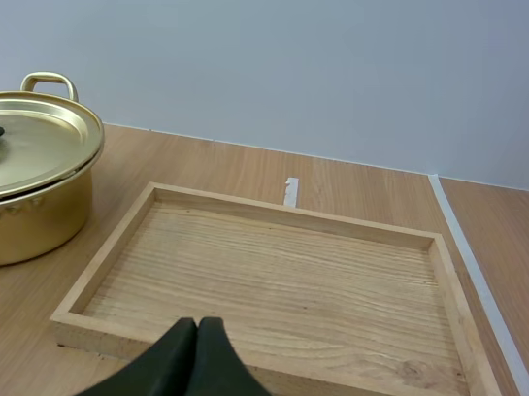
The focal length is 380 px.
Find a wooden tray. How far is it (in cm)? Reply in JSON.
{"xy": [259, 277], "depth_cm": 28.3}
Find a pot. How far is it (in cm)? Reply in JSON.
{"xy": [7, 219], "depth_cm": 24.7}
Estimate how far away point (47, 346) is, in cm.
23.3
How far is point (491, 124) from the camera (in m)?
0.400
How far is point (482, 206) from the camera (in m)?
0.406
